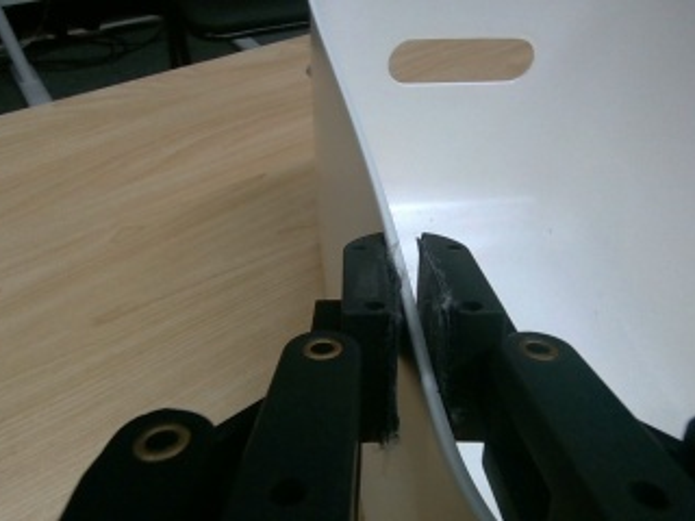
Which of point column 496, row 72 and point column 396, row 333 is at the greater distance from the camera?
point column 496, row 72
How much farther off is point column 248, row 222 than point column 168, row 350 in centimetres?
6.8 cm
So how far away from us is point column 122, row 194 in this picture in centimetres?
32.6 cm
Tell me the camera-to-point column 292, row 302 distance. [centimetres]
26.7 cm
